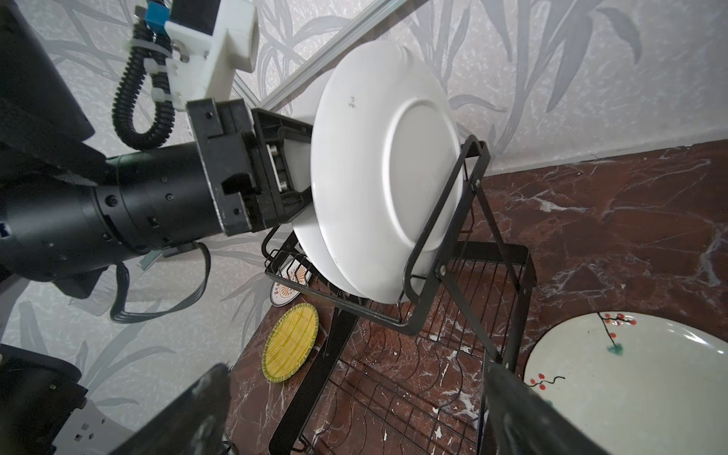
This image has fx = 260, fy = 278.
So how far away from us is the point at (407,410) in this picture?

About 389 mm.

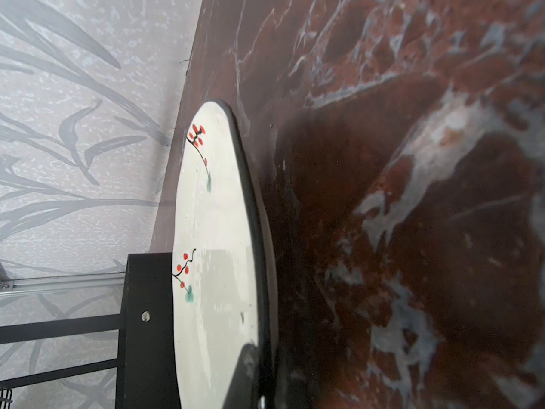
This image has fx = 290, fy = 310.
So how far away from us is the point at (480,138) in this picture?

About 74 mm.

